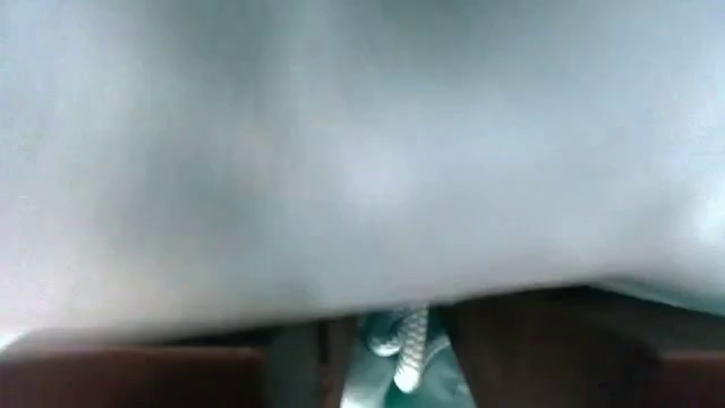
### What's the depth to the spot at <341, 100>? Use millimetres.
96 millimetres

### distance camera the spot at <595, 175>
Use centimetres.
9.5 centimetres

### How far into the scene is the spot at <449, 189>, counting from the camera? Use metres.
0.094 metres

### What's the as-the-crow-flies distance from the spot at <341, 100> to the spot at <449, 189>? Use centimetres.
3.6 centimetres

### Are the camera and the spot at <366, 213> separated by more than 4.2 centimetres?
Yep

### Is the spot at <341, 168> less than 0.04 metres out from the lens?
Nope

